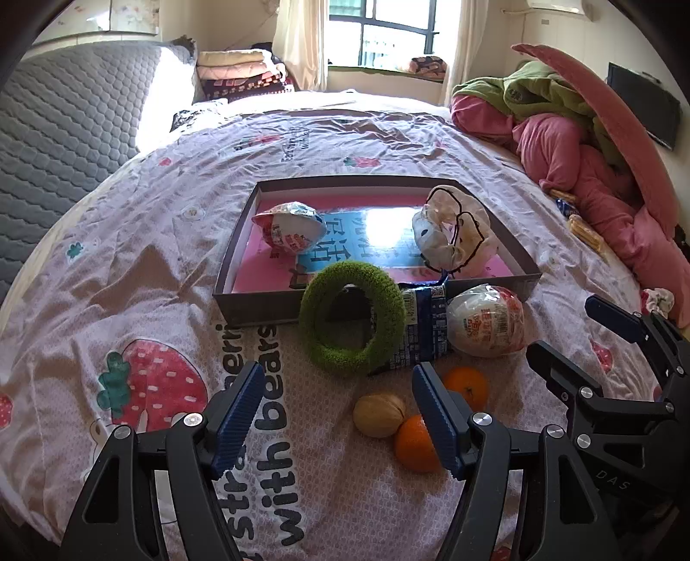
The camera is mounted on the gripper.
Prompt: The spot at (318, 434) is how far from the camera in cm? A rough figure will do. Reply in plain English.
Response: The spot at (318, 434) has a depth from the camera of 15 centimetres.

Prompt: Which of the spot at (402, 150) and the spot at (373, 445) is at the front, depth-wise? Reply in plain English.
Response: In this photo, of the spot at (402, 150) and the spot at (373, 445), the one closer to the camera is the spot at (373, 445).

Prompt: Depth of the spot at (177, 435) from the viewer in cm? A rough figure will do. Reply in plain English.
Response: The photo places the spot at (177, 435) at a depth of 6 centimetres.

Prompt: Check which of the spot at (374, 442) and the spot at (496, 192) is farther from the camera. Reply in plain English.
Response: Of the two, the spot at (374, 442) and the spot at (496, 192), the farther is the spot at (496, 192).

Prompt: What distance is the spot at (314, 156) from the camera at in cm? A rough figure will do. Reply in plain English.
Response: Seen from the camera, the spot at (314, 156) lies at a depth of 47 centimetres.

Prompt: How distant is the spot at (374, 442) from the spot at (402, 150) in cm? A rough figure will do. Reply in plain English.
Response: In the real scene, the spot at (402, 150) and the spot at (374, 442) are separated by 58 centimetres, point to point.

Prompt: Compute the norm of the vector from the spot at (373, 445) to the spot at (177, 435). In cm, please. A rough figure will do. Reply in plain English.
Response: The spot at (373, 445) and the spot at (177, 435) sit about 13 centimetres from each other.

